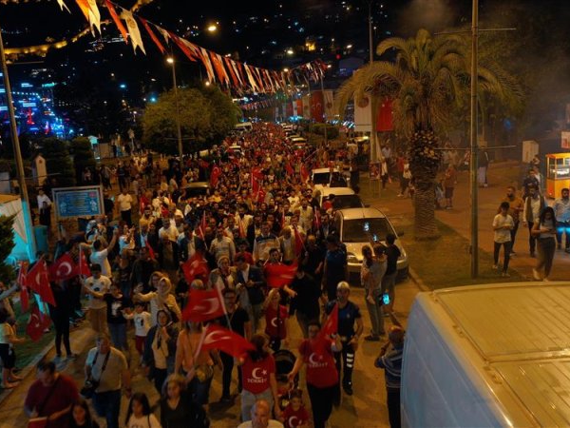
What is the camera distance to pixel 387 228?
14.6 m

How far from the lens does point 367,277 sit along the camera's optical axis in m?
9.75

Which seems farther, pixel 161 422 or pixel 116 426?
pixel 116 426

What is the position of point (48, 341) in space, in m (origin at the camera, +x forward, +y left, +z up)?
(11.27, 4.38, -2.37)

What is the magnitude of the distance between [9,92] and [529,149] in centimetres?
1705

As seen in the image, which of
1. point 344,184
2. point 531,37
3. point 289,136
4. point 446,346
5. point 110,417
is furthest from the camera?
point 289,136

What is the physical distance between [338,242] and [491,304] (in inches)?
235

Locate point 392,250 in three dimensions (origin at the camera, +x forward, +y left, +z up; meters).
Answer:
(10.52, -1.83, -0.62)

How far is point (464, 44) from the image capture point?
17501 millimetres

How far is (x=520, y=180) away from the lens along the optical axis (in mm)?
25752

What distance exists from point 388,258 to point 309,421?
3.78 meters

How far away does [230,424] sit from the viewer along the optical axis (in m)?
7.57

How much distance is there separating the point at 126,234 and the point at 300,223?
4.15 meters

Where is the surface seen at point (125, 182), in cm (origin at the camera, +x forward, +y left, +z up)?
(3372, 880, 176)

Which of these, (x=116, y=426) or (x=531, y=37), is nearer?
(x=116, y=426)

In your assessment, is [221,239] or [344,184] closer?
[221,239]

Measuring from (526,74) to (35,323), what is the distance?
92.9 ft

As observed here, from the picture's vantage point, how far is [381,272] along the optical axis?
390 inches

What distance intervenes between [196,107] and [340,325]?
34.1m

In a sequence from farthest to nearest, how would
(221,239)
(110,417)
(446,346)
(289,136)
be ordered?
(289,136) > (221,239) > (110,417) > (446,346)

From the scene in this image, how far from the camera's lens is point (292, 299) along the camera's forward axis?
925 centimetres

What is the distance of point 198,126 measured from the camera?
39539mm

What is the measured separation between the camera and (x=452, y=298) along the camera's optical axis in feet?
14.9
